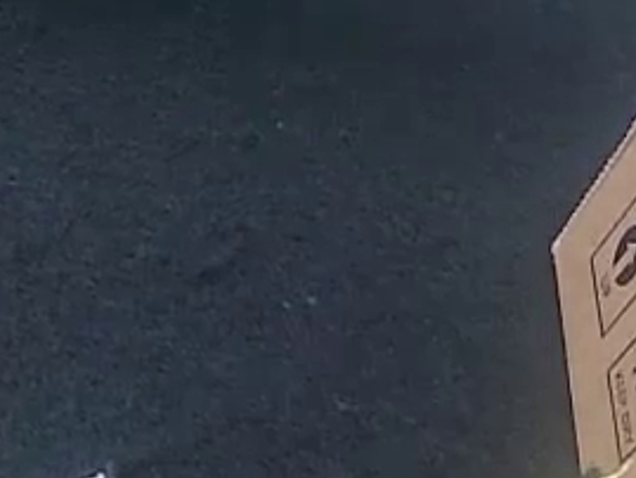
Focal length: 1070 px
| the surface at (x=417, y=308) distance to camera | 25.1 cm |
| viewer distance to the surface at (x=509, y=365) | 24.6 cm |
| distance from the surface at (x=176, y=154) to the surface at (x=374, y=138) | 5.5 cm |
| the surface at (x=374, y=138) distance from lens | 28.9 cm |
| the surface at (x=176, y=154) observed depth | 26.4 cm |
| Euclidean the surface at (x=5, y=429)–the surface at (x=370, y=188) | 11.5 cm |
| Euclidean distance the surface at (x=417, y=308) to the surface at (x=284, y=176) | 4.8 cm |
